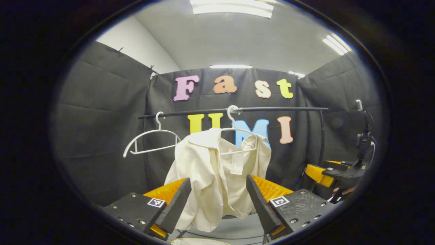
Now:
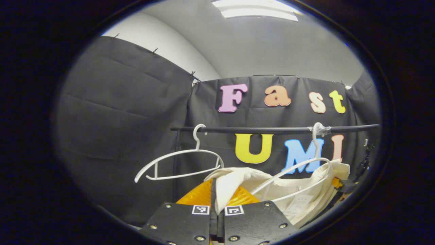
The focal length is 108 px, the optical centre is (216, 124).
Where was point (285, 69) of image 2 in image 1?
[242, 58]
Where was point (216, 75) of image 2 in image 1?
[175, 67]
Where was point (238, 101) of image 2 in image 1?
[190, 90]
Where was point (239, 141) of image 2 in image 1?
[192, 124]
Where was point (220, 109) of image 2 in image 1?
[175, 98]
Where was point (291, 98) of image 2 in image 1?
[237, 86]
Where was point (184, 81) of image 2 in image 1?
[143, 75]
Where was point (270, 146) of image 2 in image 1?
[218, 127]
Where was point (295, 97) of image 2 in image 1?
[242, 85]
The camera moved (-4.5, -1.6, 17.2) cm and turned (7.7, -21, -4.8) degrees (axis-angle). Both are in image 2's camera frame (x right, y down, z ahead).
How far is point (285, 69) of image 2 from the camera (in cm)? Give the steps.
In image 1: (242, 58)
Lens distortion: too large to triangulate
Depth by eye ≈ 193.3 cm
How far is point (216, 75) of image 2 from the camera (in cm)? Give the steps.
In image 1: (175, 67)
Lens distortion: too large to triangulate
Depth by eye ≈ 248.2 cm
